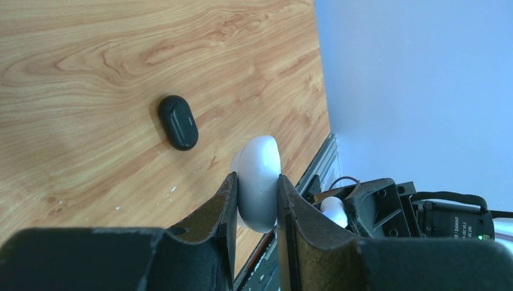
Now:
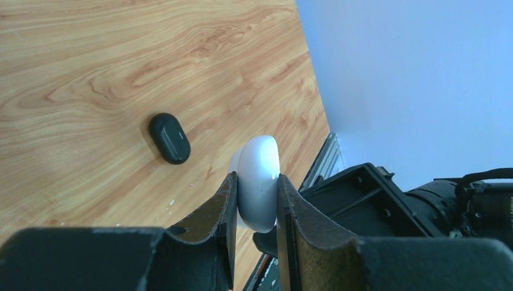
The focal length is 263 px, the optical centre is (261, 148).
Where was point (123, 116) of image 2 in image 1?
[133, 94]
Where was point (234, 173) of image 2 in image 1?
on the gripper
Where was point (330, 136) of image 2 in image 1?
[329, 136]
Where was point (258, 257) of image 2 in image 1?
[250, 251]
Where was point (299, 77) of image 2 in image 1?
[308, 73]
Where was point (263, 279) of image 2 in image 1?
[252, 273]
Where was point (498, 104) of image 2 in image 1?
[499, 124]
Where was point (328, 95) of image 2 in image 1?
[333, 95]
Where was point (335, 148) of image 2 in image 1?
[333, 148]
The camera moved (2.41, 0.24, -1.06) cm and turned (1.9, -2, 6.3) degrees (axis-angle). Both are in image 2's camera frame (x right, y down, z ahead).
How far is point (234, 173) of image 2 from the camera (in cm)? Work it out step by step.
Match in image 1: it moves with the camera, so can't triangulate
Depth ~ 14.5 cm
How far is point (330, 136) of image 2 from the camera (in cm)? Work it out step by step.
Match in image 1: (329, 136)
Lens distortion: small
Corrected for the turn = (329, 136) rotated by (-1.9, 2, -6.3) degrees = (337, 137)
Shift in x = 337 - 330 = 7 px, too small to triangulate
Depth ~ 85.9 cm
